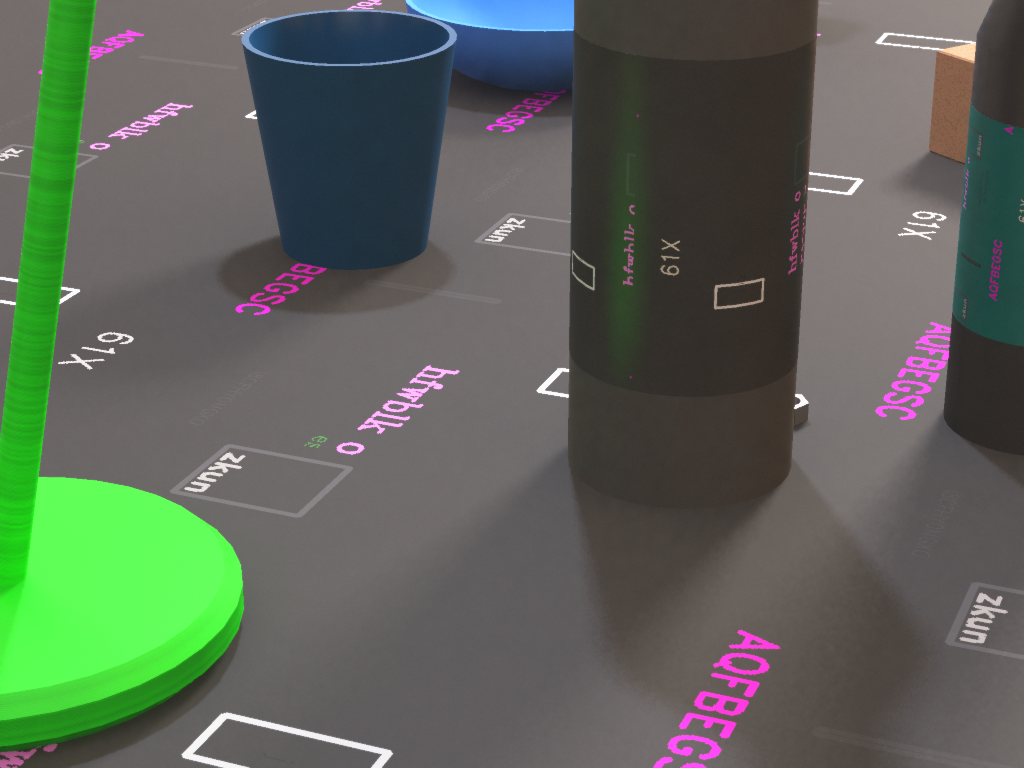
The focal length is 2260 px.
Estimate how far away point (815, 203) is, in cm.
101.0
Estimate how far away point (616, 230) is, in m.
0.705
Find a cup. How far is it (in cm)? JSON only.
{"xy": [351, 130], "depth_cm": 89.8}
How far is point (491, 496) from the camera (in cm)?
74.2
